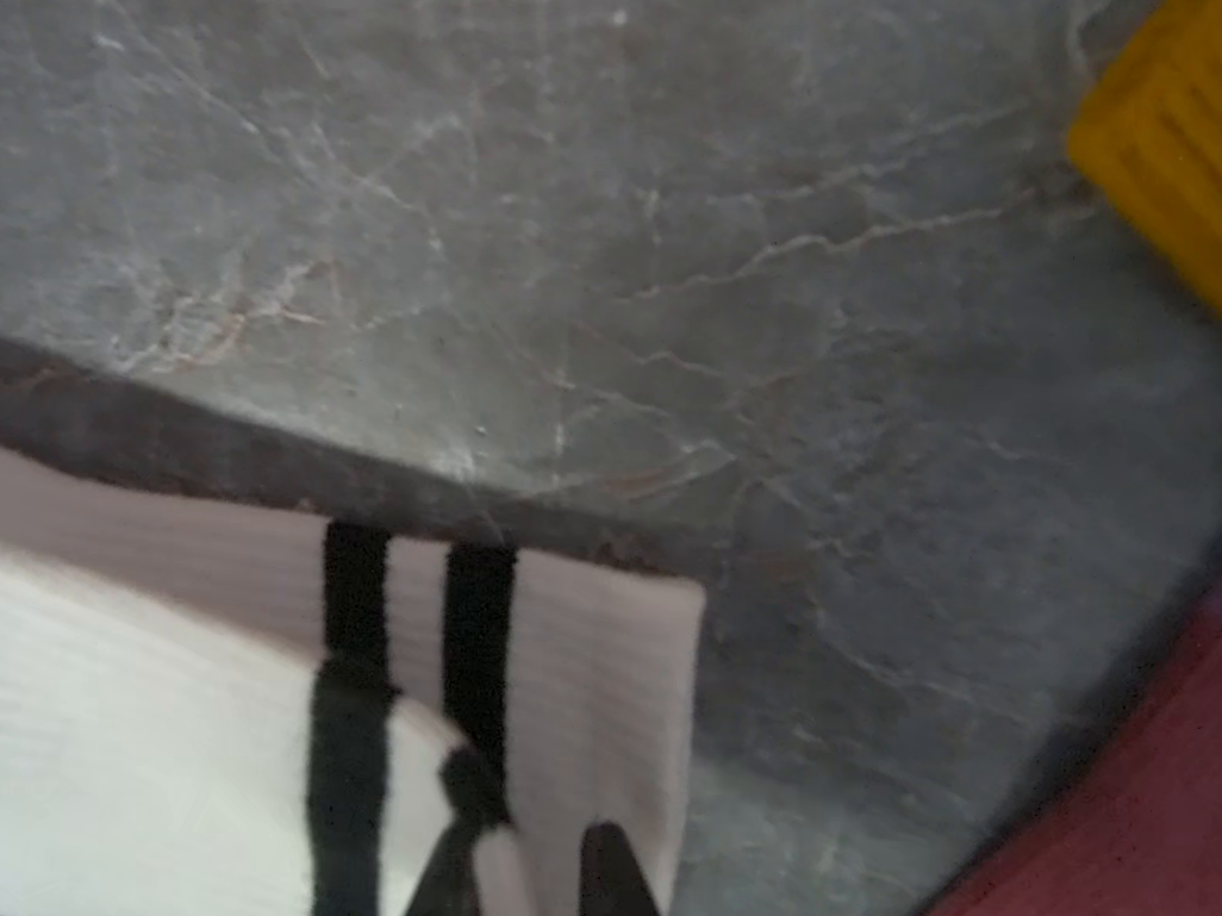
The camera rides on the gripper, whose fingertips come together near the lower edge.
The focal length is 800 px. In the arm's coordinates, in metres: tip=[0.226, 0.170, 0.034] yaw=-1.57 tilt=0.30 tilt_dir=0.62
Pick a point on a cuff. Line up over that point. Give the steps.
Cuff: at (560, 693)
Where the gripper would land: (527, 879)
Gap right in the image ≈ 0.002 m
Gap up in the image ≈ 0.012 m
Image right, in the arm's axes = (cos(yaw), sin(yaw)) = (cos(-1.57), sin(-1.57)) = (0.001, -1.000)
Image up, in the arm's axes = (-sin(yaw), cos(yaw)) = (1.000, 0.001)
Move = gap right × image right + gap up × image up = 0.002 × (0.001, -1.000) + 0.012 × (1.000, 0.001) = (0.012, -0.002) m
New position = tip + move = (0.226, 0.170) + (0.012, -0.002) = (0.238, 0.168) m
Length of the move = √(0.012² + (-0.002)²) = 0.012 m
Lined up before the move (within 0.02 m)? 0.012 < 0.02, so yes
